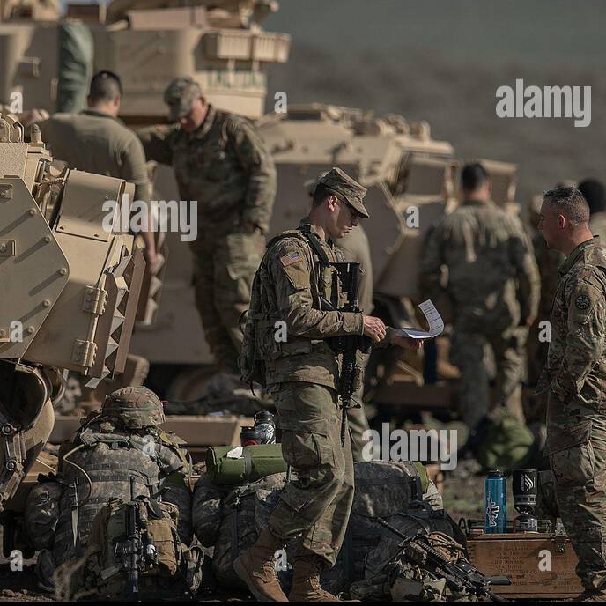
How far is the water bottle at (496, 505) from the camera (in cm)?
1034.4
